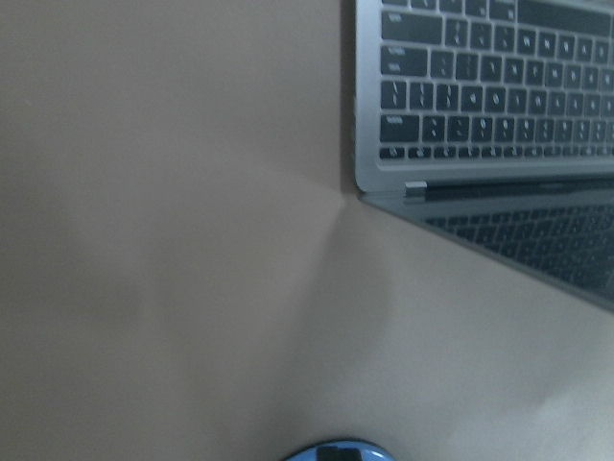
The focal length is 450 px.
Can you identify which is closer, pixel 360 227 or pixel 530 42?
pixel 360 227

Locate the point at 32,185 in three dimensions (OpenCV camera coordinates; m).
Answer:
(-0.118, -0.020, 0.191)

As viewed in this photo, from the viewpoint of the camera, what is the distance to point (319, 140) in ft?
0.799

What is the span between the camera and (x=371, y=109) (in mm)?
245

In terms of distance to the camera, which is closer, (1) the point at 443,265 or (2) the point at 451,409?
(1) the point at 443,265

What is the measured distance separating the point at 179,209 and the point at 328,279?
9.3 cm

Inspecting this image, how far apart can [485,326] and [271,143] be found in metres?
0.203

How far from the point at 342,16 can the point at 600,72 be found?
0.206 m

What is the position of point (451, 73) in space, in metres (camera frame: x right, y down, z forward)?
(0.085, -0.094, 0.263)

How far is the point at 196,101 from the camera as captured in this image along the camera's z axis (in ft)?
0.702

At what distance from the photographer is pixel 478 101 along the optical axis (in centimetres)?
27.5

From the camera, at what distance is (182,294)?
22.4 centimetres

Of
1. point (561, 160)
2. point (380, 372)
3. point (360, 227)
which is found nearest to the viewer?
point (360, 227)

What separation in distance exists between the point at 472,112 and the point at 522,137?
0.047m

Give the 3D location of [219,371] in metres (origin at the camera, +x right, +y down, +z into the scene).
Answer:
(-0.047, 0.074, 0.238)

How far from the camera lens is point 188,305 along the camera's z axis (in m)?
0.227

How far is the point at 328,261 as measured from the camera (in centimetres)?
25.6

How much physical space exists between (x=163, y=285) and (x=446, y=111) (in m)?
0.188

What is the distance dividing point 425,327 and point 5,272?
0.236m

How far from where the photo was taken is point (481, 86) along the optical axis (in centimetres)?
27.4

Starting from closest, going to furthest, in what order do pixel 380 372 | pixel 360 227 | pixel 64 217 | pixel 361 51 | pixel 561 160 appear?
pixel 64 217, pixel 361 51, pixel 360 227, pixel 380 372, pixel 561 160

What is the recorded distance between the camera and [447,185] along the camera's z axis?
275 millimetres
